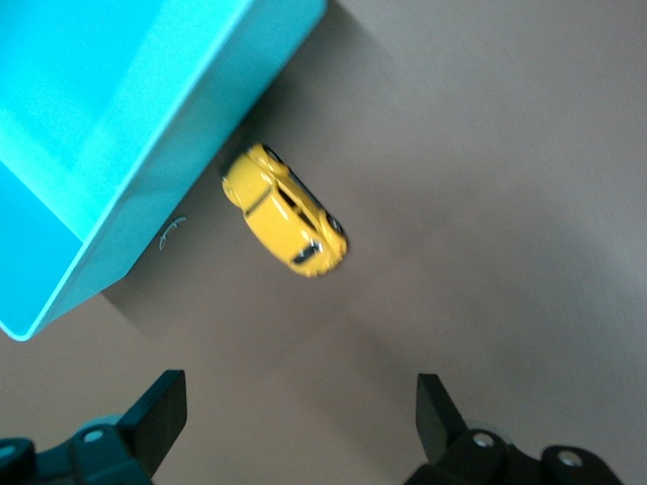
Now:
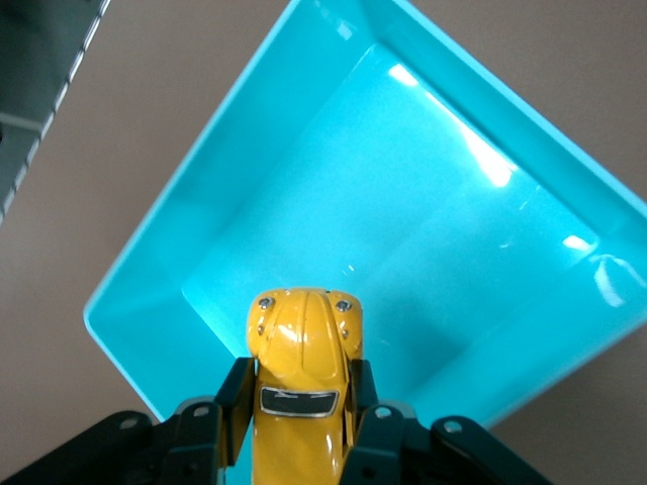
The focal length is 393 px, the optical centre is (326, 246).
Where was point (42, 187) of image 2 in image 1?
out of view
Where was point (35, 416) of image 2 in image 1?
out of view
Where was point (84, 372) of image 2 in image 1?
out of view
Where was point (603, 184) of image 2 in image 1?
out of view
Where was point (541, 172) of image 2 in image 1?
out of view
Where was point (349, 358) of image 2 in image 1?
moved
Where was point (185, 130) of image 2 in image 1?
out of view
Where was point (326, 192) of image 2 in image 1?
out of view
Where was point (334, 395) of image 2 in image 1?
moved
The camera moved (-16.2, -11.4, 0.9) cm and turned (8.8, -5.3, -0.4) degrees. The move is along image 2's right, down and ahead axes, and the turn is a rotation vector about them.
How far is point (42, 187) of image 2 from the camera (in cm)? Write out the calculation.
Match in image 1: out of view, so can't triangulate
Estimated depth ≈ 44.7 cm
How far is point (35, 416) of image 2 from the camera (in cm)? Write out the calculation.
Match in image 1: out of view, so can't triangulate
Estimated depth ≈ 51.4 cm
